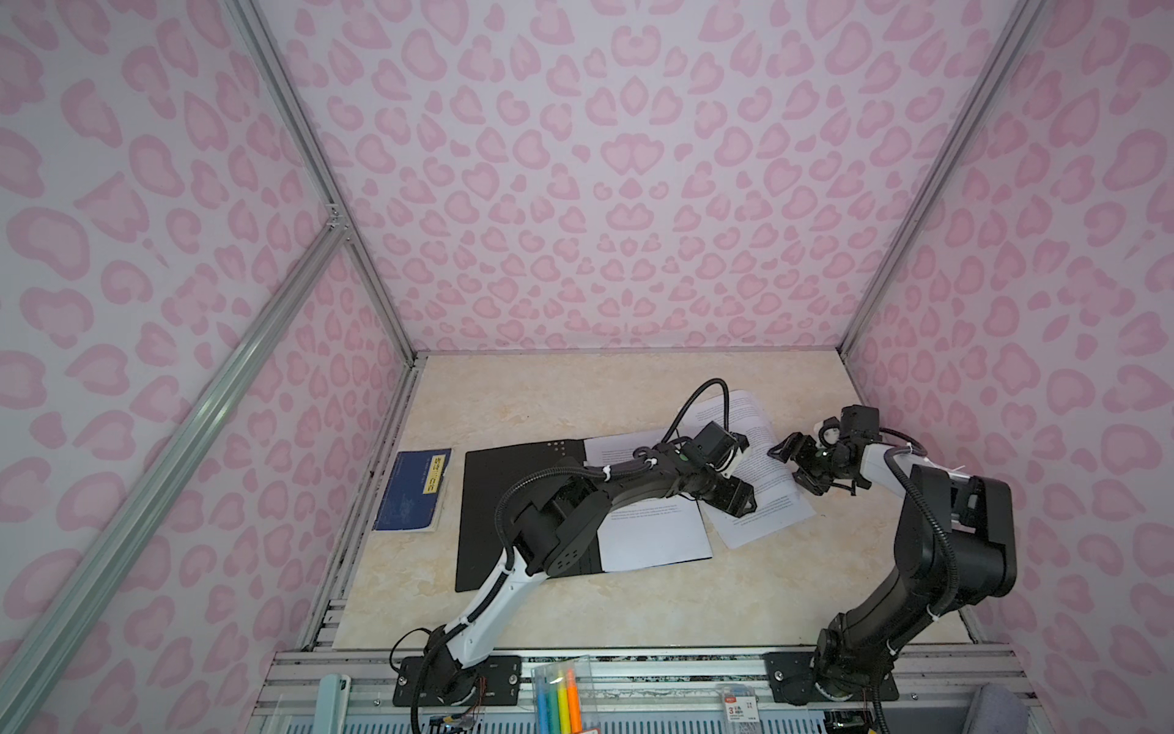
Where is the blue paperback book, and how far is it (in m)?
(413, 493), 0.956 m
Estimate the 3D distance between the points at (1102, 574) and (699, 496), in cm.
56.3
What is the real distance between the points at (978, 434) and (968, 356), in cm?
14.8
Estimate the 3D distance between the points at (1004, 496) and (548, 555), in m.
0.515
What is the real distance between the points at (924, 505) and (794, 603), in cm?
43.6
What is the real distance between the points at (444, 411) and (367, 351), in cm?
22.8
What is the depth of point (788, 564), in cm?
87.4
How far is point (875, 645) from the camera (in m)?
0.609
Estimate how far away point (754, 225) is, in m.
0.999
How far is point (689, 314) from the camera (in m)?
1.181
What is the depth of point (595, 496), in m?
0.568
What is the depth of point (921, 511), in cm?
47.8
